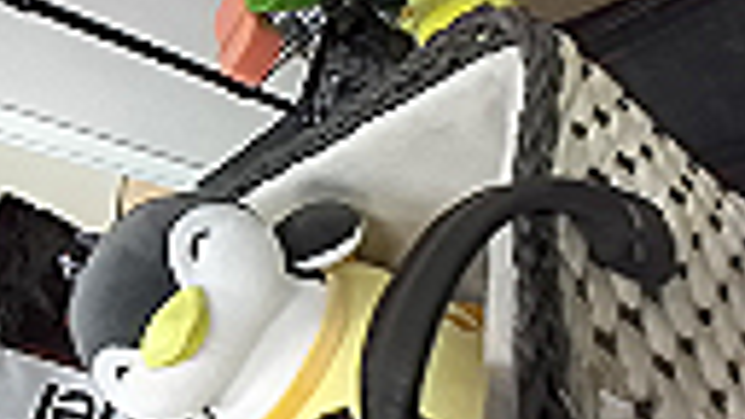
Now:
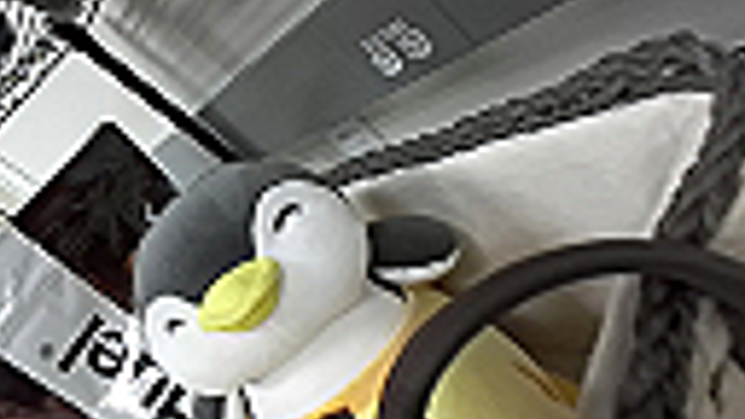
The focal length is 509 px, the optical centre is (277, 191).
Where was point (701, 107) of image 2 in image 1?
[513, 60]
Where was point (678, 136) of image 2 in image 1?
[504, 88]
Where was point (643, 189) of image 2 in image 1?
[492, 137]
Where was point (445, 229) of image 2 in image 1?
[348, 210]
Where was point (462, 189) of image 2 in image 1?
[351, 169]
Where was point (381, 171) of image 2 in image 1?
[276, 172]
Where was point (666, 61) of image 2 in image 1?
[478, 28]
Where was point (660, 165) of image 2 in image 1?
[498, 115]
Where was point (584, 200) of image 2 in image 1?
[450, 154]
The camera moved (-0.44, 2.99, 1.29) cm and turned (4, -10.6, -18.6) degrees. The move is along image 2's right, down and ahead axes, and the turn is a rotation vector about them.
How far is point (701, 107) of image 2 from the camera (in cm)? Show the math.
Same point in image 1: (513, 60)
Lens distortion: small
Without the rotation = (513, 60) rotated by (-4, 10.6, 18.6) degrees = (663, 190)
Parallax in y = 190 - 107 = 83 px
Pixels from centre = 190 - 191 = -1 px
Depth = (focal length · move down - pixels from centre · move ahead) / parallax = (509 · 2.99 - (-1) · 1.29) / 83 = (1521.91 - (-1.29)) / 83 = 1523.2 / 83 = 18.4 cm
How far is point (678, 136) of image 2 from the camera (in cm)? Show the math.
Same point in image 1: (504, 88)
Lens distortion: small
Without the rotation = (504, 88) rotated by (-4, 10.6, 18.6) degrees = (643, 216)
Parallax in y = 216 - 136 = 80 px
Pixels from centre = 216 - 191 = 25 px
Depth = (focal length · move down - pixels from centre · move ahead) / parallax = (509 · 2.99 - 25 · 1.29) / 80 = (1521.91 - 32.25) / 80 = 1489.66 / 80 = 18.6 cm
